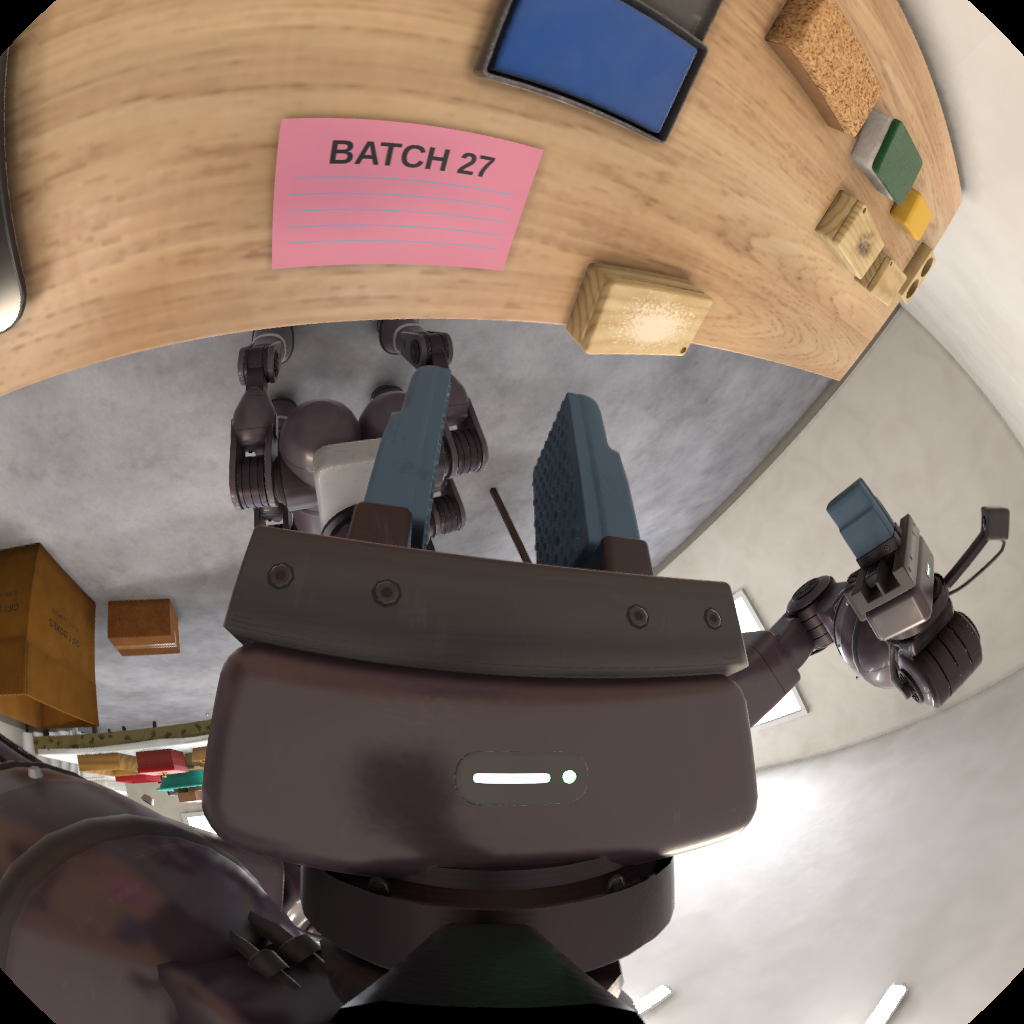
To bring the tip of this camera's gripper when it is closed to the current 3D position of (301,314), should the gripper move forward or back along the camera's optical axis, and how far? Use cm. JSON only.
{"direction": "forward", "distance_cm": 5.5}

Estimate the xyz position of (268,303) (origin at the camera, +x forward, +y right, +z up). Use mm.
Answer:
(169, -126, 108)

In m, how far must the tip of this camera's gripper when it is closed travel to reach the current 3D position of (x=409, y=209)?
0.13

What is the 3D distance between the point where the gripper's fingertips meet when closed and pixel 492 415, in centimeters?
144.8

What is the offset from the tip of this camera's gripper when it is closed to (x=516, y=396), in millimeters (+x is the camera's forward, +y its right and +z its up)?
(1371, 22, 403)

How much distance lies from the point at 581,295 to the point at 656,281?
0.175 feet

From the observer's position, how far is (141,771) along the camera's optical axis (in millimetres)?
970

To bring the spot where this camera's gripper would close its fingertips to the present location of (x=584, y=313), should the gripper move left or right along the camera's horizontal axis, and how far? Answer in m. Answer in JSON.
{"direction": "right", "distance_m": 0.052}

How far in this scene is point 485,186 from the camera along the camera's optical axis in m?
0.16

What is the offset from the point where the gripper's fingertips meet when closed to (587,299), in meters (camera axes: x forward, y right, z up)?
(0.110, 0.053, 0.109)

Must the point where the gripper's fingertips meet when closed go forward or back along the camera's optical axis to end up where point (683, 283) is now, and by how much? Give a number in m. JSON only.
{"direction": "forward", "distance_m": 0.124}

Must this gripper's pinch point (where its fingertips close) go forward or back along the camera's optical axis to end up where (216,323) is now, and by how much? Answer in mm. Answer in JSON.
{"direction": "forward", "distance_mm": 33}

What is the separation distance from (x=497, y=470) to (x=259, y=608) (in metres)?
1.80

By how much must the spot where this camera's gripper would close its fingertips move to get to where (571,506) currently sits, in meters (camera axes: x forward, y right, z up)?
(-0.028, 0.019, -0.026)

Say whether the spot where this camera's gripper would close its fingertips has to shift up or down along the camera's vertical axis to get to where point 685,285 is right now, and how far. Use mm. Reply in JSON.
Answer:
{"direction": "up", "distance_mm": 137}

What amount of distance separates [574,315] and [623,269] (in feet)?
0.15

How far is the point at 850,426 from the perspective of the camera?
8.236 feet

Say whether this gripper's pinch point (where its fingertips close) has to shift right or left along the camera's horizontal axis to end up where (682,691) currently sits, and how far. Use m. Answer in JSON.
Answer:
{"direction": "right", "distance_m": 0.034}

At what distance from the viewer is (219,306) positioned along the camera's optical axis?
15.5 cm

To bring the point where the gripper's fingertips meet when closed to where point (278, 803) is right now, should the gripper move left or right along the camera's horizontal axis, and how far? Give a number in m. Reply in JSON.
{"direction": "left", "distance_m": 0.026}
